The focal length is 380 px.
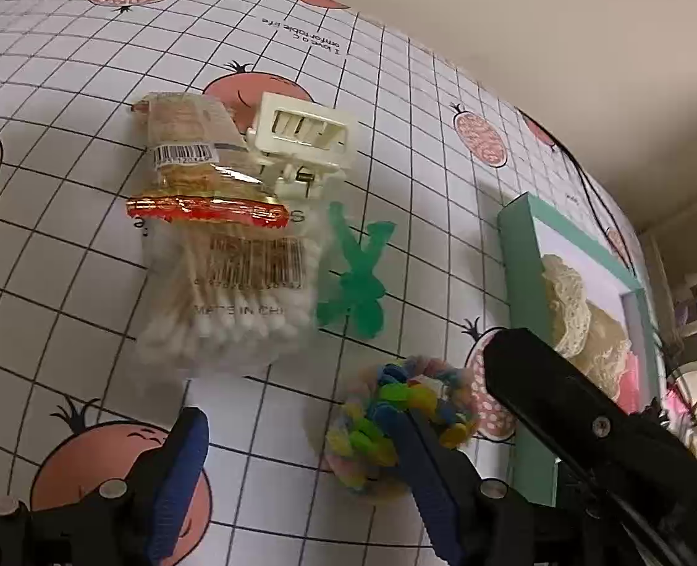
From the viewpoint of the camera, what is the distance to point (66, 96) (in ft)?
0.484

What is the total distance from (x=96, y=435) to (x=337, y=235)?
0.122 metres

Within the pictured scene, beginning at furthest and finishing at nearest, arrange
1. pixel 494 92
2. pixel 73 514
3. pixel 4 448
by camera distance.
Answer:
pixel 494 92 > pixel 4 448 > pixel 73 514

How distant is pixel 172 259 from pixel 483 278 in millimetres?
181

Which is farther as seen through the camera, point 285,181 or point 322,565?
point 285,181

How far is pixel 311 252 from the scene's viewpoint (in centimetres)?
13.2

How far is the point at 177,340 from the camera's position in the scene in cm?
10.5

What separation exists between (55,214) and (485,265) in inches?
9.43

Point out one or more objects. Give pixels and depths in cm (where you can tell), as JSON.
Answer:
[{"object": "multicoloured woven ring", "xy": [364, 440]}, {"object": "cotton-swab bag", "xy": [227, 290], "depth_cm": 11.2}]

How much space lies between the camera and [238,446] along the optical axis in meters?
0.128

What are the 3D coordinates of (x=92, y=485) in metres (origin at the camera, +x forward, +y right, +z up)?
(0.096, -0.088, -0.070)

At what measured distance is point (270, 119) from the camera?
0.534ft

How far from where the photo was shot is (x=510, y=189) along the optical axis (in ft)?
0.962

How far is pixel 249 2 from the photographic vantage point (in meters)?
0.252

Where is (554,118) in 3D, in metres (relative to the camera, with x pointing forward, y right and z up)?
(0.424, 0.282, 0.224)

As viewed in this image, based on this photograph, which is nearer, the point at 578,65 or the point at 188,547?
the point at 188,547

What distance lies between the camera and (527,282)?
220mm

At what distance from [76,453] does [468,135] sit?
33.7cm
